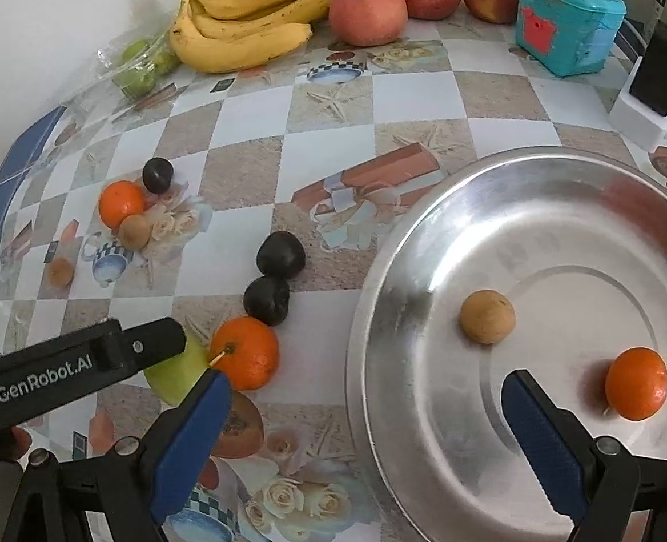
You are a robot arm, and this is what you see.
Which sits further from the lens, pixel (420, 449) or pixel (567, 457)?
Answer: Pixel (420, 449)
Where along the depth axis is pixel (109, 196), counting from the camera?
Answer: 23.0cm
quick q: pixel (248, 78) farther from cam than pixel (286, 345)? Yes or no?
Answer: Yes
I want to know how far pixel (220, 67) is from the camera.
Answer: 30.0cm
